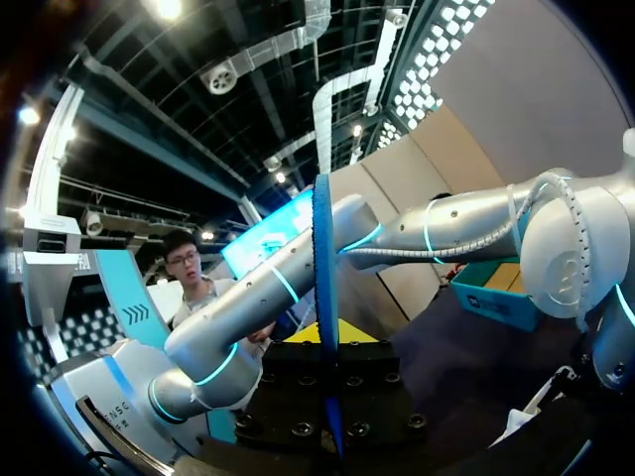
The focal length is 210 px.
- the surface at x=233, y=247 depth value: 68.7 inches.
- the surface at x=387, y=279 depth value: 78.2 inches.
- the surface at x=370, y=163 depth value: 87.5 inches.
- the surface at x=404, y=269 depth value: 81.7 inches.
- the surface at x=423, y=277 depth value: 84.3 inches.
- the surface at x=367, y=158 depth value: 87.5 inches.
